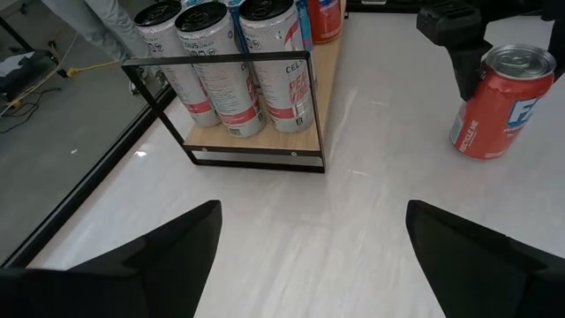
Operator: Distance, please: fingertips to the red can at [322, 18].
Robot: 0.412 metres
